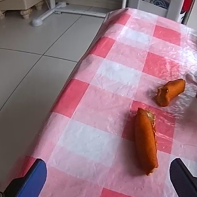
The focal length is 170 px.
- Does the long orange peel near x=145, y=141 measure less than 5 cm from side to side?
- Yes.
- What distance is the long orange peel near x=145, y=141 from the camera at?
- 16.1 cm.
